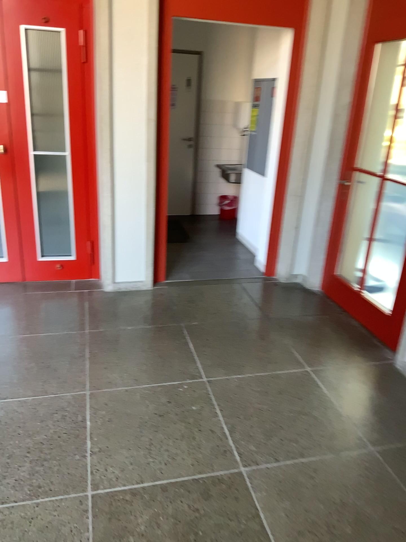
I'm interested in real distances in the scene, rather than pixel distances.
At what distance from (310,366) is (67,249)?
8.06 ft

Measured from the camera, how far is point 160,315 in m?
3.38

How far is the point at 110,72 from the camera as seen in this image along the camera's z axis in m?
3.18

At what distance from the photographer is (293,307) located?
3.64 m

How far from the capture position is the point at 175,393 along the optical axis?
2514 millimetres

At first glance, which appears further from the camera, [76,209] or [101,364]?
[76,209]

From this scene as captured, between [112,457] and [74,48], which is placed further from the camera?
[74,48]

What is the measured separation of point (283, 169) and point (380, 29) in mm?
1242

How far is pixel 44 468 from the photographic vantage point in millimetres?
1973

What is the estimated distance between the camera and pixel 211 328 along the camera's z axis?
10.6 feet

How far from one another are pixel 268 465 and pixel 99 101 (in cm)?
273

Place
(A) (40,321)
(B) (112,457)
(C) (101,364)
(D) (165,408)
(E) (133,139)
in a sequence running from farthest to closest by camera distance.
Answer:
(E) (133,139)
(A) (40,321)
(C) (101,364)
(D) (165,408)
(B) (112,457)

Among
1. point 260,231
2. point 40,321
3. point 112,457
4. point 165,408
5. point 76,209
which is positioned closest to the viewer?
point 112,457

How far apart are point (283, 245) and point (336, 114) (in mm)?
1199

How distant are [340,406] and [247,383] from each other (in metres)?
0.53

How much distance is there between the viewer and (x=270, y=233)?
162 inches

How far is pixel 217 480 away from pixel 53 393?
1.03m

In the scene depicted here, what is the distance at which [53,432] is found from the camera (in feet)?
7.13

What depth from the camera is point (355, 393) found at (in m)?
2.60

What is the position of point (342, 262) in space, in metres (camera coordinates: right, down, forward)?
(1.17, -0.02, 3.75)

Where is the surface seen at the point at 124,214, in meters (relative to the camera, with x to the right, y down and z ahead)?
(-0.62, -0.41, 3.60)

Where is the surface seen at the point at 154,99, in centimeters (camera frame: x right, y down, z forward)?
(-35, -122, 333)

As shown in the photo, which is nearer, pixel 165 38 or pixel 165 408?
pixel 165 408
